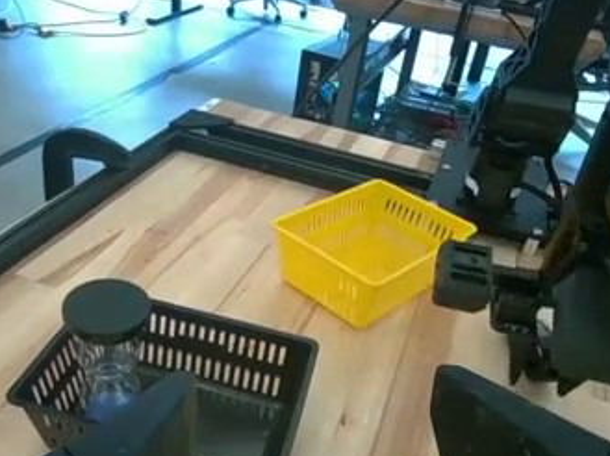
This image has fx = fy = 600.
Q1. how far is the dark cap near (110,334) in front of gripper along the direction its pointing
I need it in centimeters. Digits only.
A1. 17.9

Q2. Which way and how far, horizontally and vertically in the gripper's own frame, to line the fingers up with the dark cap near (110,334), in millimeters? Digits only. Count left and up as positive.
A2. (90, -70)

